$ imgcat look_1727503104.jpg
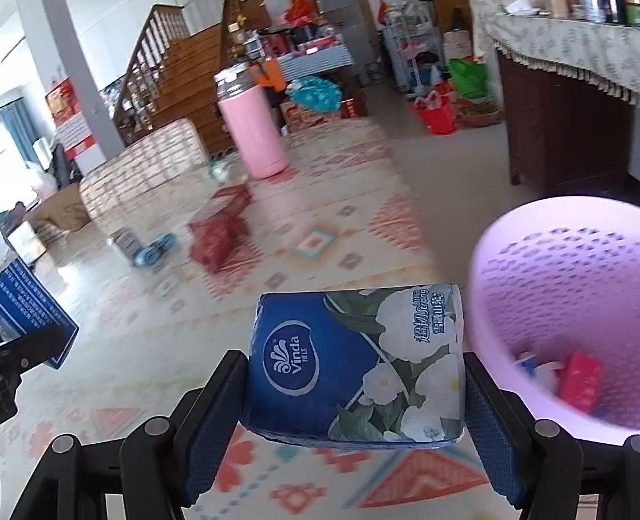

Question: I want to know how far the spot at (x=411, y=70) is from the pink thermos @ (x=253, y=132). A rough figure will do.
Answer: 368 centimetres

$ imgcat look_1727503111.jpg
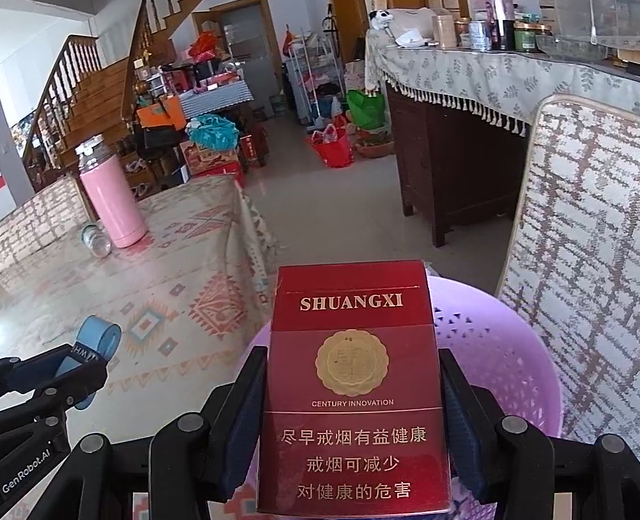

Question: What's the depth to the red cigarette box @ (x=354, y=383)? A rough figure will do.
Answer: 10 centimetres

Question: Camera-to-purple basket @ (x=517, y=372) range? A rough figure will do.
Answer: 23 centimetres

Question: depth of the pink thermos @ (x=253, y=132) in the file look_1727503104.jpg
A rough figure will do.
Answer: 50 centimetres

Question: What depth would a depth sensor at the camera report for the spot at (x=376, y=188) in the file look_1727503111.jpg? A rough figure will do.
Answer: 220 centimetres

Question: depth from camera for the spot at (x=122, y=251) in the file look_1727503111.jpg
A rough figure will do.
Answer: 52 centimetres

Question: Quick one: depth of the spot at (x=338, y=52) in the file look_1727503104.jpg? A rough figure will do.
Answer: 258 centimetres

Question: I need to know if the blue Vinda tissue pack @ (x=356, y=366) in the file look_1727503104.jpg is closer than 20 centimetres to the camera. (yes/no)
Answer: yes

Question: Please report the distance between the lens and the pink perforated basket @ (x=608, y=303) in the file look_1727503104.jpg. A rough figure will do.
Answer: 25 centimetres

